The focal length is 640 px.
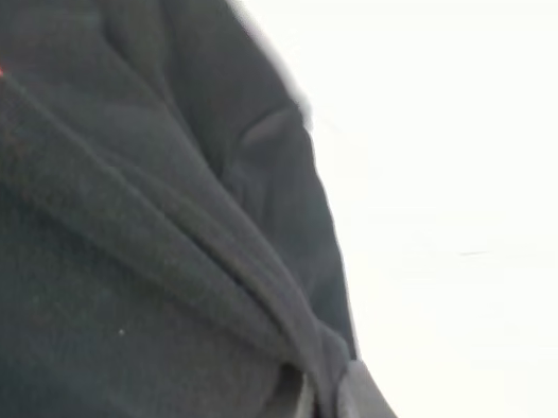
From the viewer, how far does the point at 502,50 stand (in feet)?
1.285

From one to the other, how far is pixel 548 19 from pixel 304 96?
0.573ft

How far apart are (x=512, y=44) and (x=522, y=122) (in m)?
0.048

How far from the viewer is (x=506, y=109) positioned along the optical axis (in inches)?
15.50

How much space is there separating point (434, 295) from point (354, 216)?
0.222ft

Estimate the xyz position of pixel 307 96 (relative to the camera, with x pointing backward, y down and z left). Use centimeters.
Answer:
(-33.6, -5.9, -1.5)

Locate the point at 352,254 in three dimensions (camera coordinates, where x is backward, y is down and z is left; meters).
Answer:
(-0.336, 0.024, -0.039)

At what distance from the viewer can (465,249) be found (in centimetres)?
37.2

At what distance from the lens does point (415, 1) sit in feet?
1.228

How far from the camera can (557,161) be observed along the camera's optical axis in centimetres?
40.7

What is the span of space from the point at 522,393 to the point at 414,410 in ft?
0.270

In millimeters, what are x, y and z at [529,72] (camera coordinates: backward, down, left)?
(-397, -84, -156)

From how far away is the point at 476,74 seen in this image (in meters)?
0.387

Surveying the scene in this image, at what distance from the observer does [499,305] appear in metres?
0.380

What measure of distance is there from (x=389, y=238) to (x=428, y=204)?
0.035m

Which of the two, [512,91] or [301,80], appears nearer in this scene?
[301,80]

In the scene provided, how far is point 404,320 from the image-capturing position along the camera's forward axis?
0.347 meters

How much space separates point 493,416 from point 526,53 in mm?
220

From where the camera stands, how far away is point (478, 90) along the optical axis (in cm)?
38.7
